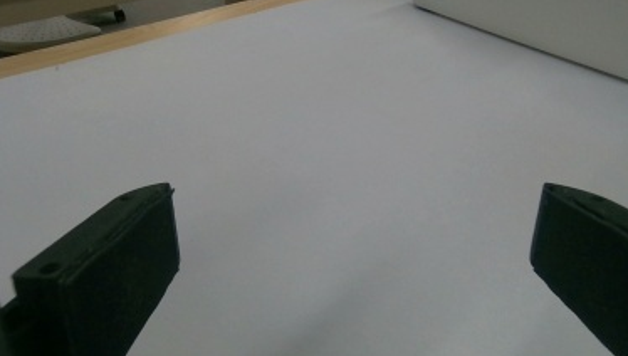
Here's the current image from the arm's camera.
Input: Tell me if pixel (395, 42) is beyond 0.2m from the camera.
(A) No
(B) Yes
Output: B
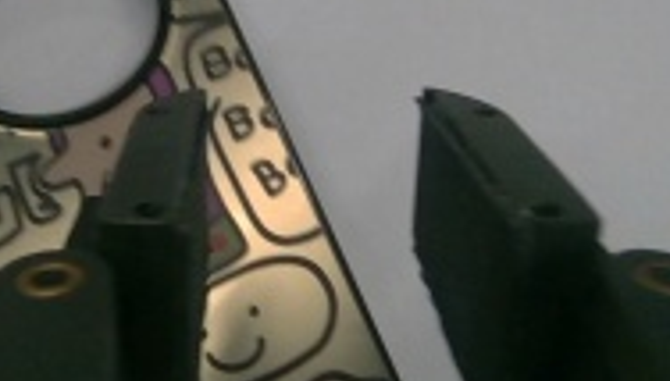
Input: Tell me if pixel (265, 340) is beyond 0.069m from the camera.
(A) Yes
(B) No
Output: A
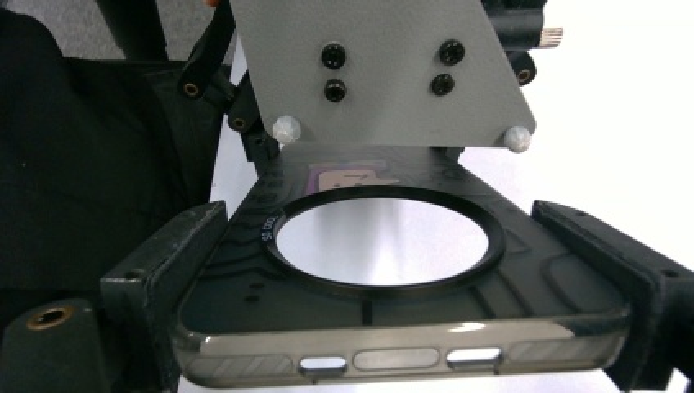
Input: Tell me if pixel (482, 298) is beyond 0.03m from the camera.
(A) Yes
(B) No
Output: A
